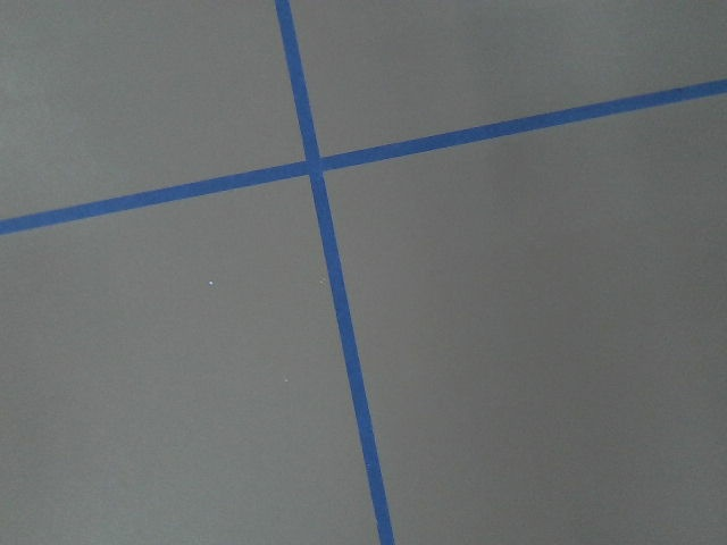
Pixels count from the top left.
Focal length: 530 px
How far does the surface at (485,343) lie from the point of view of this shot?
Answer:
Its depth is about 369 mm.
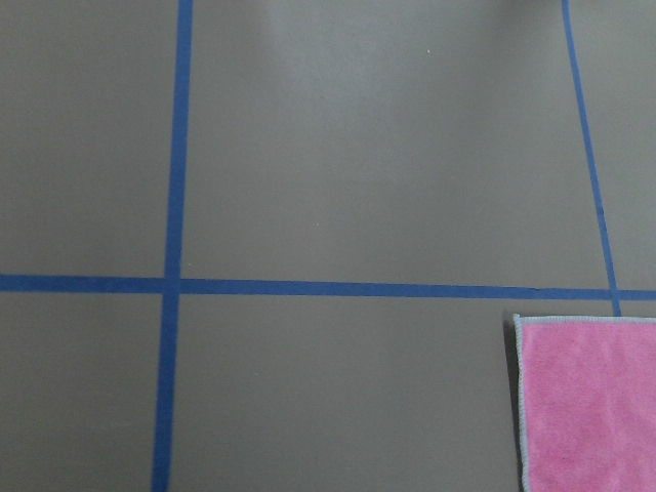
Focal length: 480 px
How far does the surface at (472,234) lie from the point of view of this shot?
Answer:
Its depth is about 396 mm.
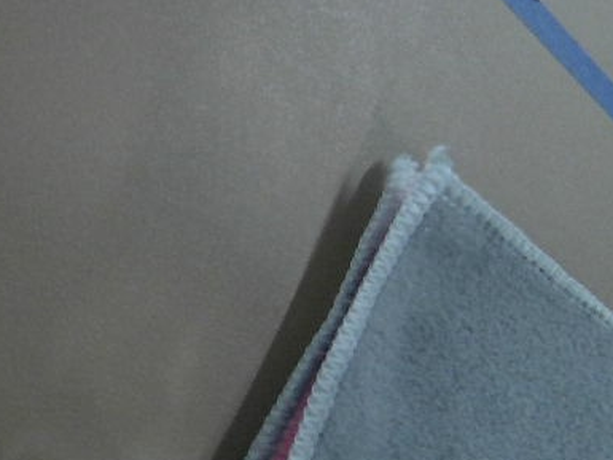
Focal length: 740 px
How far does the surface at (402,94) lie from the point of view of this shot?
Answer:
Its depth is about 197 mm.
